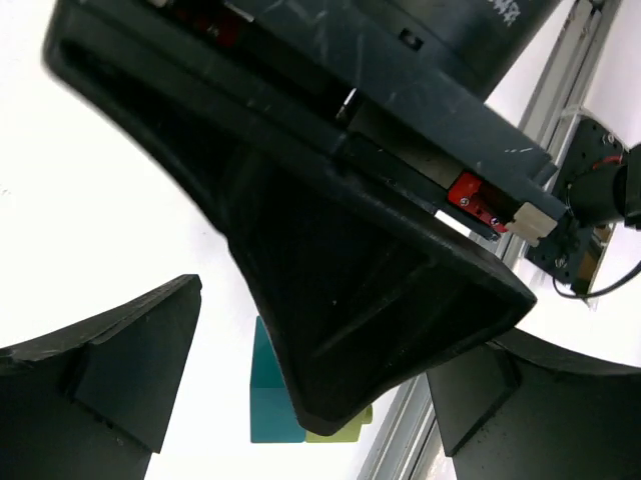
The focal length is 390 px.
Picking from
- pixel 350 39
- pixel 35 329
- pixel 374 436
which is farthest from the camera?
pixel 374 436

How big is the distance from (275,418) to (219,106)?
0.341ft

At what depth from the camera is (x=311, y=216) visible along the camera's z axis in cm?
8.5

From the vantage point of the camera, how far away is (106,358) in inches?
3.42

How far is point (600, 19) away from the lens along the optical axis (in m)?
0.514

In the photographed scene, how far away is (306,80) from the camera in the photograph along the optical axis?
0.225 feet

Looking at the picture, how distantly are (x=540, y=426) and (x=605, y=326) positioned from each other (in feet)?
1.754

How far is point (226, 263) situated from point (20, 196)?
162 mm

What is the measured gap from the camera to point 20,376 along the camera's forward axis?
6.2 centimetres

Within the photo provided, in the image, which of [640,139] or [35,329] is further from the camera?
[640,139]

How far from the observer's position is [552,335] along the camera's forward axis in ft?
1.483

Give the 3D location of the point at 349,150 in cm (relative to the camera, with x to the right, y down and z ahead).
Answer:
(0.5, -1.7, 7.2)

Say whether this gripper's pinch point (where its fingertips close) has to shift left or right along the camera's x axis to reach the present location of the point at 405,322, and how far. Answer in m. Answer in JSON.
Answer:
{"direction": "right", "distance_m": 0.026}

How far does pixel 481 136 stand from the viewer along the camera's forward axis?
0.068m

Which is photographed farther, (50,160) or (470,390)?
(50,160)

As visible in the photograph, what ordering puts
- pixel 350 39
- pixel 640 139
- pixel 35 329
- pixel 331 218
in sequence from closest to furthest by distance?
pixel 350 39 < pixel 331 218 < pixel 35 329 < pixel 640 139

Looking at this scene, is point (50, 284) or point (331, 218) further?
point (50, 284)

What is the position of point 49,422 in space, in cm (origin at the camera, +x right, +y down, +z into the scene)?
(-4.8, 3.2, 6.9)

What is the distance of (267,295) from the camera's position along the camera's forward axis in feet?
0.295

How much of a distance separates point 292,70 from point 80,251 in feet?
0.994

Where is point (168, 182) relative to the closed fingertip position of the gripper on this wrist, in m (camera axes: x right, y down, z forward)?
(-0.121, -0.068, 0.179)

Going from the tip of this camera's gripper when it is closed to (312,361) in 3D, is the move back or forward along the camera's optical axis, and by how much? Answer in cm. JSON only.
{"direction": "back", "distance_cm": 4.4}

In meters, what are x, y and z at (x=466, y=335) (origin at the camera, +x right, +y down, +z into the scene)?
(0.034, 0.021, 0.091)

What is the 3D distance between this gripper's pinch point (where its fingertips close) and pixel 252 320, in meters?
0.211

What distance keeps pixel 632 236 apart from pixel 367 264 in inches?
22.64

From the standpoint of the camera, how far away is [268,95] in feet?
0.200
